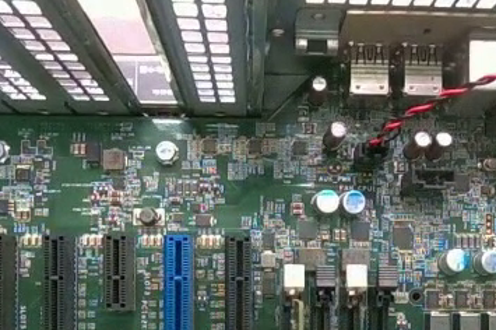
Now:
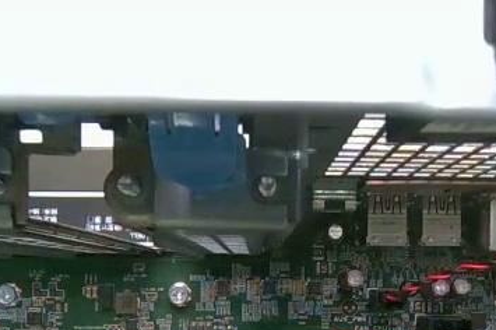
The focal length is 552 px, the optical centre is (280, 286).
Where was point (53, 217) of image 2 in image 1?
hidden
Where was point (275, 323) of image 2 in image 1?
[261, 182]
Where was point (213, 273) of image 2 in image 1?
[199, 132]
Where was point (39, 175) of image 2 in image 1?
hidden
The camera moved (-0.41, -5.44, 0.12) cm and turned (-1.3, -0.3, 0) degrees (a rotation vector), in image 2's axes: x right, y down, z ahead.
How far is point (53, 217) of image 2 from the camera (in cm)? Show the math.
Same point in image 1: hidden, so can't triangulate
Estimated depth ~ 18.8 cm
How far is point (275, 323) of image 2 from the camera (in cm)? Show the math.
Same point in image 1: (261, 182)
Lens distortion: small
Without the rotation = (261, 182) rotated by (1.3, 0.3, 0) degrees = (264, 169)
Shift in y = 169 - 323 = -154 px
Pixels from centre = 169 - 286 = -117 px
Depth = (focal length * move down - pixels from centre * move ahead) / shift = (552 * (-5.44) - (-117) * 0.12) / (-154) = (-3002.88 - (-14.04)) / (-154) = -2988.84 / (-154) = 19.4 cm
